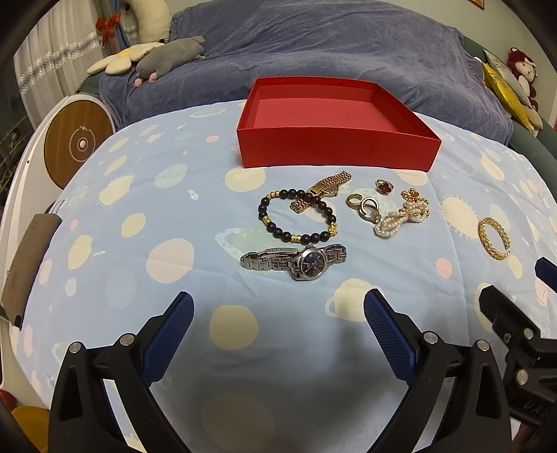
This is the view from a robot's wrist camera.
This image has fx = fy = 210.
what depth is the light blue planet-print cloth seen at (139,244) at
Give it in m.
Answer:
0.180 m.
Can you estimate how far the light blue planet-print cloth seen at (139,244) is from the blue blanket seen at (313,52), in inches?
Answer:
42.3 in.
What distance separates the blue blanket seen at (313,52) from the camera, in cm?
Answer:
74.1 cm.
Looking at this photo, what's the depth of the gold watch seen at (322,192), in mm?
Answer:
199 mm.
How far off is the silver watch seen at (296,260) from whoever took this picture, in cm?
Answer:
14.8 cm.
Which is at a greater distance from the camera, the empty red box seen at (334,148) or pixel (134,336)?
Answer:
The empty red box seen at (334,148).
